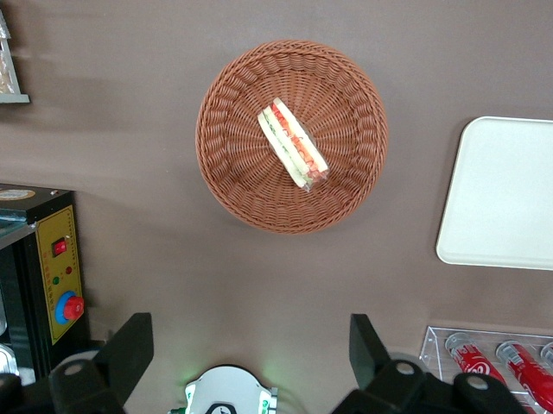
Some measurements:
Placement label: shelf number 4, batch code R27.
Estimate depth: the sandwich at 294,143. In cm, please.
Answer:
47.4
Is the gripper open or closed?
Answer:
The gripper is open.
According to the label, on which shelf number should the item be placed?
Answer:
The item should be placed on shelf number 4.
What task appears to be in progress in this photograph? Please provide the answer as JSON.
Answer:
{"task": "handling a wrapped sandwich in a wicker basket"}
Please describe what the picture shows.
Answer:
The picture shows a wrapped sandwich in a round woven basket on a grey-brown surface, with a white tray, a black and yellow machine, red cans in a clear container, and a dark robot gripper around it.
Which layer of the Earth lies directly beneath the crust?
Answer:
The mantle lies directly beneath the Earth's crust.
